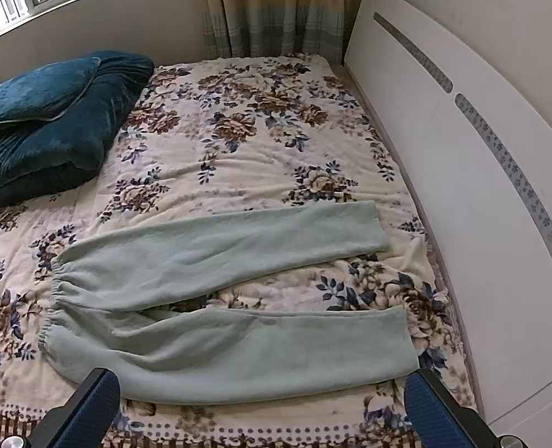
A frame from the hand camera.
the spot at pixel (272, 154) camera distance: 110.5 cm.
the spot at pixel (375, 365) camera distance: 67.4 cm.
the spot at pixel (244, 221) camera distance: 92.9 cm.
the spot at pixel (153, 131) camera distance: 122.1 cm.
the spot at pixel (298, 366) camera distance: 67.7 cm.
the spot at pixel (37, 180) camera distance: 102.0 cm.
